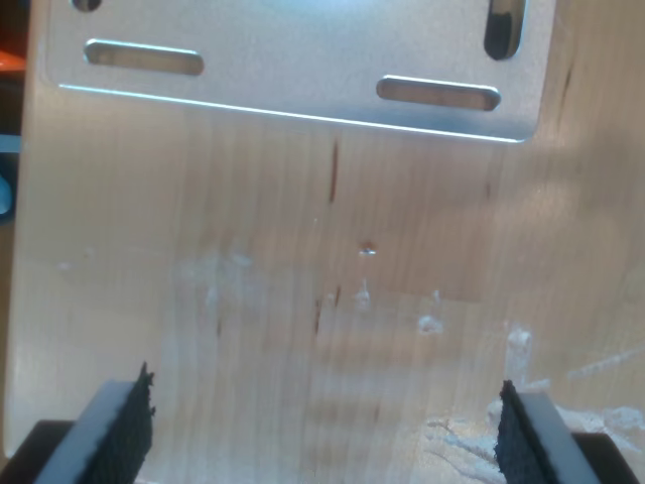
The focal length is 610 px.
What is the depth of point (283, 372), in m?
0.17
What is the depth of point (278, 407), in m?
0.17
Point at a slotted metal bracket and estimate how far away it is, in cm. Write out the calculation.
Location: (292, 61)
Edges: (44, 71), (545, 71)
Size in pixels = 545 - 44 = 501 px
Physical size ≈ 12.9 cm
Depth = focal length * physical size / size in pixels = 610 * 12.9 / 501 = 15.7 cm
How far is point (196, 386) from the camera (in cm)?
17.5
